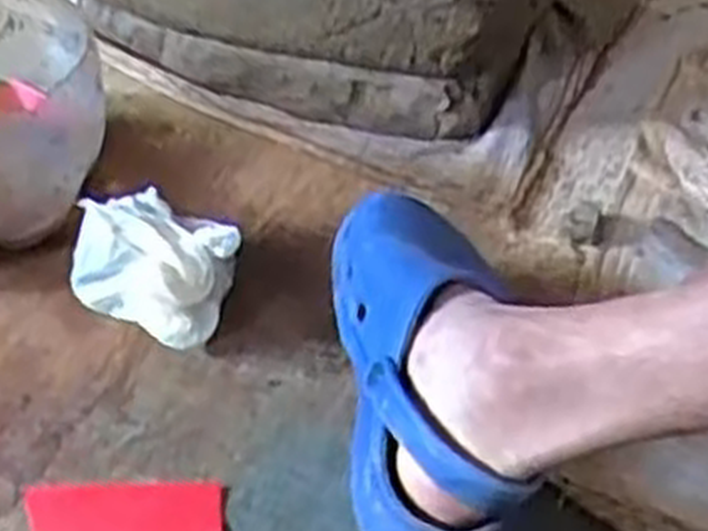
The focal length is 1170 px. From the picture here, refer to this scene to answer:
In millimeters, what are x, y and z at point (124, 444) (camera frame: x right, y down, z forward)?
(-139, 109, 704)

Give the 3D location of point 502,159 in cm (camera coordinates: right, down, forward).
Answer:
(11.9, -8.4, 94.9)

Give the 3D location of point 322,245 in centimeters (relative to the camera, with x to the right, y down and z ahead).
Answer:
(-2.4, -1.5, 87.7)

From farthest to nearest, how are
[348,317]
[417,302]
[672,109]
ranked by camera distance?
[672,109], [348,317], [417,302]

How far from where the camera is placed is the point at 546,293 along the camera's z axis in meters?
0.852

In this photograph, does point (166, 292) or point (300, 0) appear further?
point (300, 0)

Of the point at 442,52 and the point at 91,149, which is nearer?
the point at 91,149

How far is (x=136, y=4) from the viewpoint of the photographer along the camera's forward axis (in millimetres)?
997

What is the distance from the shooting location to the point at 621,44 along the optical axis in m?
1.090

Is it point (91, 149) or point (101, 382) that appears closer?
point (101, 382)

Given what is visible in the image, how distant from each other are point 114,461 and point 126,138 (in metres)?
0.317

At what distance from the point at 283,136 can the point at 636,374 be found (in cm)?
46.1

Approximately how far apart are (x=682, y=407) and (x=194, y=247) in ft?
1.051

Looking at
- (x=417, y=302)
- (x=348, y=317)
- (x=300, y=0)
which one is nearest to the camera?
(x=417, y=302)

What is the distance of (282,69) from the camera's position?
37.93 inches

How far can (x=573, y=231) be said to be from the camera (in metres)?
0.883

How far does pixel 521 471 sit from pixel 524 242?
29.3 cm

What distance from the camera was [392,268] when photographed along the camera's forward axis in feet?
2.365

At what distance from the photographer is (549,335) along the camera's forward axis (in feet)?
1.975

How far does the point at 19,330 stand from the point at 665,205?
0.492 metres

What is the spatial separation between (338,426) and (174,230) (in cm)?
16.3

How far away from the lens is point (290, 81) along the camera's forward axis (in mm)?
969

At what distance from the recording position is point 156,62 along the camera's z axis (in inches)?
39.61
